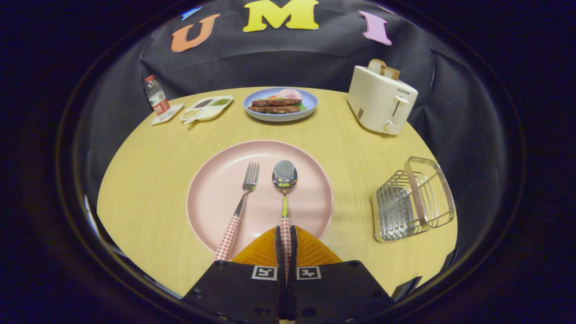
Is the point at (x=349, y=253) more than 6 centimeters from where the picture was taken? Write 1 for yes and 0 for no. 1
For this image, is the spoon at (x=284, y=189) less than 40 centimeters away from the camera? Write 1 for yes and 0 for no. 1
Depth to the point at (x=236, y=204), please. 18.2 centimeters
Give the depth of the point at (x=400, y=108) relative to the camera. 23.2 centimeters
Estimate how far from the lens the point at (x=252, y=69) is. 50.1 centimeters
